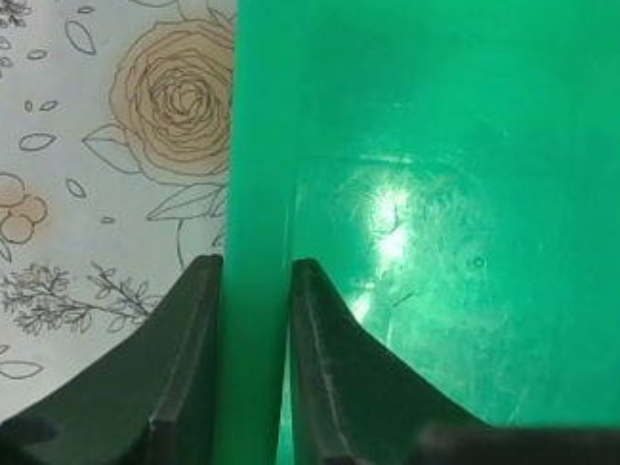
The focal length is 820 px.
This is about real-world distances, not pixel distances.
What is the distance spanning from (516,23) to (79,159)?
0.356 feet

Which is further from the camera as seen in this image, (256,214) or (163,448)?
(256,214)

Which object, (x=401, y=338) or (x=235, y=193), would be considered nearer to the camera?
(x=235, y=193)

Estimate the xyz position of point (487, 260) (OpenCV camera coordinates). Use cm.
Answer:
(4.1, 0.6, 19.4)

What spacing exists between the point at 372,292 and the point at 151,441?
128 millimetres

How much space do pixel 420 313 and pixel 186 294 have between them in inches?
3.45

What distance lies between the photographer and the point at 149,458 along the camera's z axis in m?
0.065

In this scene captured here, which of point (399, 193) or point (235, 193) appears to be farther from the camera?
point (399, 193)

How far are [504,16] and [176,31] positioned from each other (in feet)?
0.254

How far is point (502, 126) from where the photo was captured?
0.188 m

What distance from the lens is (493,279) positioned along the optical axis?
0.640 feet

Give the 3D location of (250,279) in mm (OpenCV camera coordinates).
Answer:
(-9, 7, 123)

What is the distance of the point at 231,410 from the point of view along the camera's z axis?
12.5cm

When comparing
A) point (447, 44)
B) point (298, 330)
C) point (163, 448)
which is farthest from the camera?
point (447, 44)

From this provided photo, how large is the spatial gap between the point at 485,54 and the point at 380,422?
126 millimetres

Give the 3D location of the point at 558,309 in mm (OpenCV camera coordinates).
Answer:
(58, 18, 198)

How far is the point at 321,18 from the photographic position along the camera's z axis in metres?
0.182

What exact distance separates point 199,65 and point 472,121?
67mm

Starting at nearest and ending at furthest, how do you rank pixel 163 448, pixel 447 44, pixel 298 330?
pixel 163 448
pixel 298 330
pixel 447 44

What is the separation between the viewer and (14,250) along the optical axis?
20.2cm

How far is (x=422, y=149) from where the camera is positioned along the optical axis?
0.616ft

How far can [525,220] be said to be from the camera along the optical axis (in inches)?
7.59

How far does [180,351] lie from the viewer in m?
0.097
